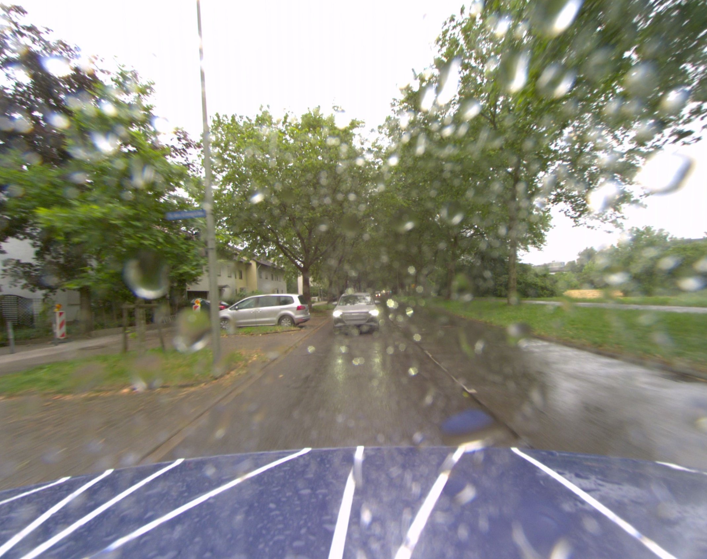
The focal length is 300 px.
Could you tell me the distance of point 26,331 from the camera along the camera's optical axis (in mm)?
14784

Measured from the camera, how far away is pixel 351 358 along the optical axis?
7.64m

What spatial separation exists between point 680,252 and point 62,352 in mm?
55566

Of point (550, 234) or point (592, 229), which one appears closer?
point (592, 229)

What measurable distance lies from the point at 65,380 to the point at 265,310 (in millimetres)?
8323

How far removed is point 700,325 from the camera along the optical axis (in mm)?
7890

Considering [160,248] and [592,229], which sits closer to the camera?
[160,248]

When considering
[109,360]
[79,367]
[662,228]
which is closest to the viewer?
[79,367]

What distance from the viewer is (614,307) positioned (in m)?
15.0

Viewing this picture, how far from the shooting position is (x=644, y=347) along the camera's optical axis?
6.58m

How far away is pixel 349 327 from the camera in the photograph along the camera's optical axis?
1137cm

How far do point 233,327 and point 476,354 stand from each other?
10.9 metres

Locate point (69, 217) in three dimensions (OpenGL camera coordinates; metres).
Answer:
(-4.92, 1.06, -5.42)

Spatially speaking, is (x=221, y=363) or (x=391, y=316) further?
(x=391, y=316)

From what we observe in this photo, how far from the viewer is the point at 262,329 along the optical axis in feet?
43.0

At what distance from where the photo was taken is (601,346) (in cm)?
707

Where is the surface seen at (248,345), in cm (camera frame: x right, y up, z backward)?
(-366, -231, -1045)

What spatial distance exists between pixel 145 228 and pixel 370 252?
53.5 metres

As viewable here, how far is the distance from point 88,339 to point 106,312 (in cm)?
179

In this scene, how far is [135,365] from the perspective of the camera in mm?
6512

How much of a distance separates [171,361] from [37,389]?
2.15 m

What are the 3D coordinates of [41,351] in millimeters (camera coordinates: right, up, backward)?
(-11023, -2577, -10803)

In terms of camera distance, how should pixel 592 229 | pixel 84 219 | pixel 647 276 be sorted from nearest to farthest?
pixel 84 219, pixel 592 229, pixel 647 276
